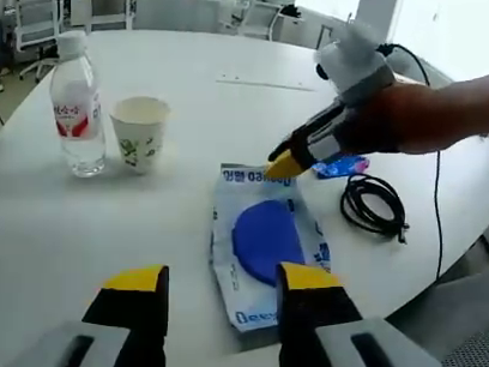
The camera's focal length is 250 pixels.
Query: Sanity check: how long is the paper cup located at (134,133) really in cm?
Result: around 8.9 centimeters
